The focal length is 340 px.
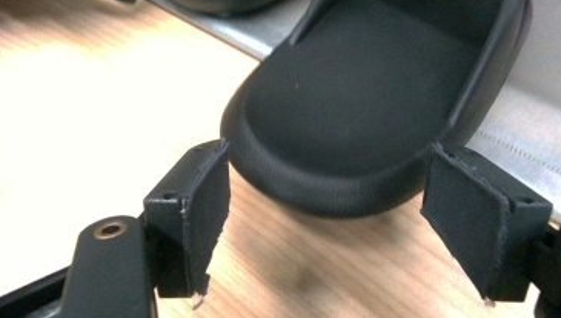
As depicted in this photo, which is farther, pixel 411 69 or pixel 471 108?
pixel 411 69

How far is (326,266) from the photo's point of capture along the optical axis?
0.439 feet

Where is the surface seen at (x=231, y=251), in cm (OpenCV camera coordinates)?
(-2.0, 3.7, 13.6)

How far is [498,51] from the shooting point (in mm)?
123

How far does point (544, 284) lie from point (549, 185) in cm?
11.6

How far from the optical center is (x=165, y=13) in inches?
8.87

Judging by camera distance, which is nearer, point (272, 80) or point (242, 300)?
point (242, 300)

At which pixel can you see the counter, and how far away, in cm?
(68,109), 17.5 cm

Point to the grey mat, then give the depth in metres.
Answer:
(554, 109), 0.182 metres

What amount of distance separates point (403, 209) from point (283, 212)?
0.178 ft

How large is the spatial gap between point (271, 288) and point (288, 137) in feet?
0.197

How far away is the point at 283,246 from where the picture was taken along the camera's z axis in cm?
13.8

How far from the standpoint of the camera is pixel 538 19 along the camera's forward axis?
9.28 inches

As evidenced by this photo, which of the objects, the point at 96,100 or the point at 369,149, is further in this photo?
the point at 96,100

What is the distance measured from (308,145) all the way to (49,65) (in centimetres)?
16.0

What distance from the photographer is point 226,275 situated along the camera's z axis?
0.131m

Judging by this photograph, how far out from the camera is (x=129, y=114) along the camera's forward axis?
0.573ft

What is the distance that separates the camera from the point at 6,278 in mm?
128

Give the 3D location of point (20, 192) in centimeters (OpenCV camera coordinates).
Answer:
(-11.1, 1.4, 14.8)
